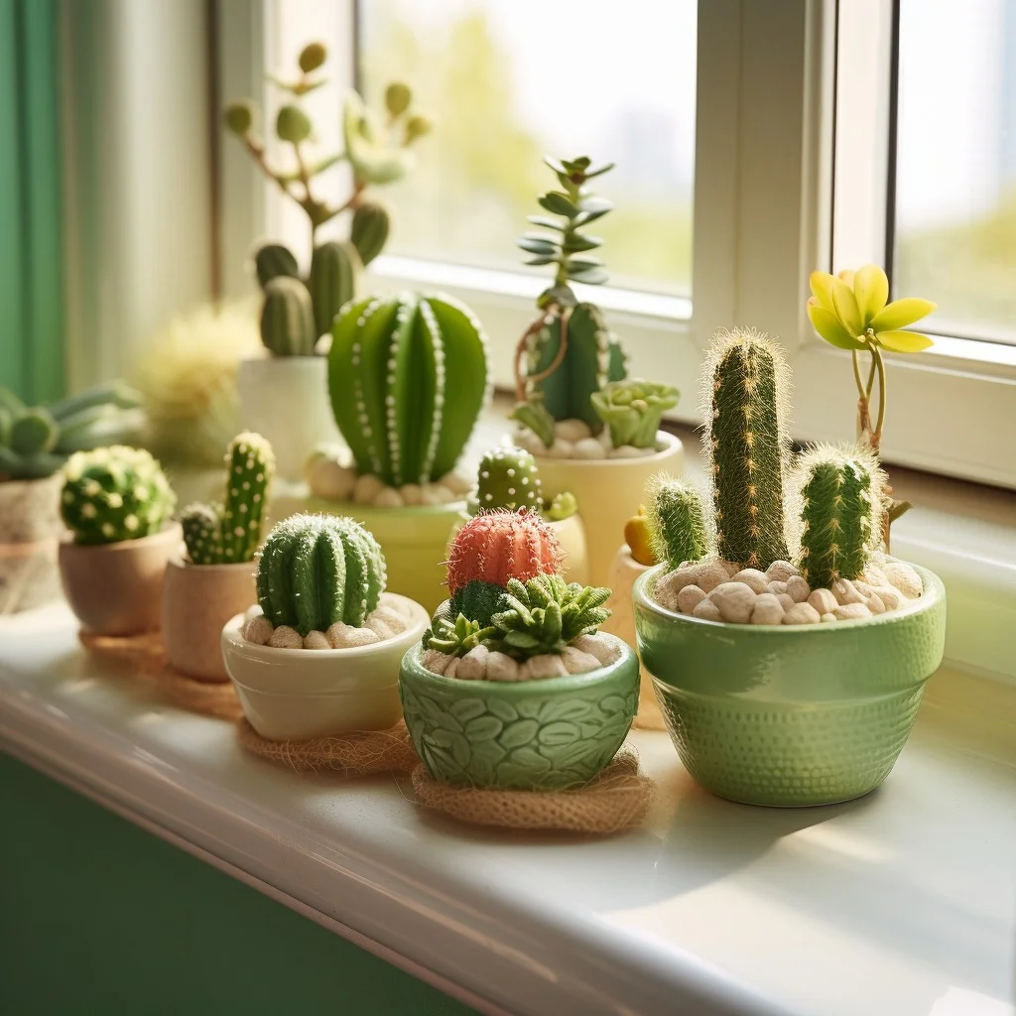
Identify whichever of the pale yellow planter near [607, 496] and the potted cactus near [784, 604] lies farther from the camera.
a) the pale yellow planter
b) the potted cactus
a)

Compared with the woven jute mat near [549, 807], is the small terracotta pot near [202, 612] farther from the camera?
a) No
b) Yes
b)

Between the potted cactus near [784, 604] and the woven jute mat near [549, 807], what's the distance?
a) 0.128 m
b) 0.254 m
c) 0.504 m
a)

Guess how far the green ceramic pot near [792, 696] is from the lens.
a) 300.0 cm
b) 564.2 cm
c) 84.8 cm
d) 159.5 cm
c)

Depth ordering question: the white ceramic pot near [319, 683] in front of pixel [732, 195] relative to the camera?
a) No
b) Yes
b)

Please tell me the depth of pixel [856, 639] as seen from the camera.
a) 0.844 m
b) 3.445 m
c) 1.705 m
a)

